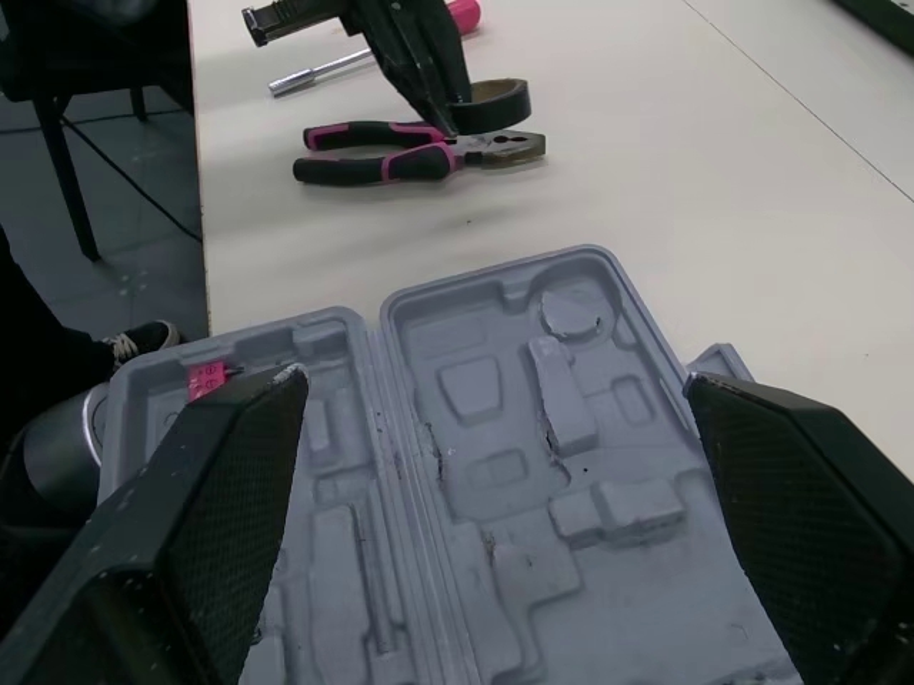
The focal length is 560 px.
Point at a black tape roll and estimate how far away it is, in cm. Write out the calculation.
Position in the image: (500, 106)
Edge pixels: (451, 112), (529, 99)
Size in pixels = √((529 - 451)² + (112 - 99)²) = 79 px
Physical size ≈ 3.1 cm
Distance = focal length × physical size / size in pixels = 560 × 3.1 / 79 = 22.0 cm
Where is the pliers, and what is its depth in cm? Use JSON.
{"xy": [433, 156], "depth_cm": 33.1}
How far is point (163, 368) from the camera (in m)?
0.259
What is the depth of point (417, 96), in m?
0.232
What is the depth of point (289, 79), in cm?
41.0
